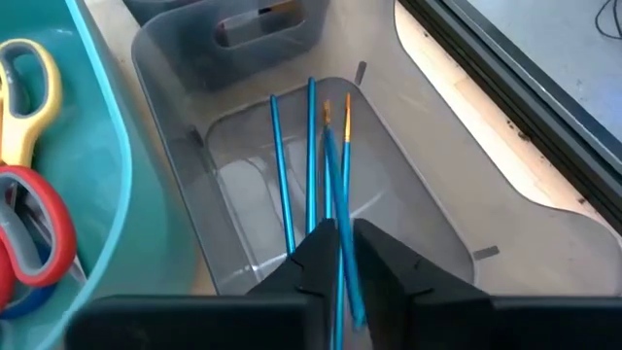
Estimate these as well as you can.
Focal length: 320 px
Between the surface at x=61, y=40 and the grey tray seen at x=428, y=224, the one that comes first in depth is the grey tray seen at x=428, y=224.
Measured from the camera, the surface at x=216, y=134 is 224 millimeters away.
In this image, the depth of the surface at x=359, y=147 is roughly 223 millimeters.
